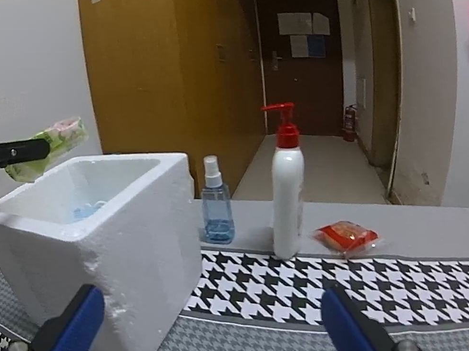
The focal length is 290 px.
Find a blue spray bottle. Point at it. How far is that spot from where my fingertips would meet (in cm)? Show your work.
Where the fingertips would meet: pixel (214, 287), depth ≈ 12.9 cm
Blue spray bottle: pixel (217, 202), depth ≈ 41.4 cm
Ahead = object depth - fingertip depth = 41.4 - 12.9 = 28.5 cm
Right of the fingertips ≈ 0.7 cm
Down from the fingertips ≈ -4.3 cm
Straight-line distance = sqrt(ahead^2 + right^2 + down^2) = sqrt(28.5^2 + 0.7^2 + (-4.3)^2) = 28.8 cm
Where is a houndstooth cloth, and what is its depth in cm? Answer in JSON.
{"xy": [307, 336], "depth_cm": 26.8}
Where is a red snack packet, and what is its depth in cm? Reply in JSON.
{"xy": [347, 238], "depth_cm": 36.8}
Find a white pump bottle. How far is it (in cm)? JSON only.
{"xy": [288, 188], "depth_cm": 33.6}
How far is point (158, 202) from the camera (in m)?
0.258
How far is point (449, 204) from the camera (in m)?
1.059
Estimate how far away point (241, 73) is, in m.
2.416
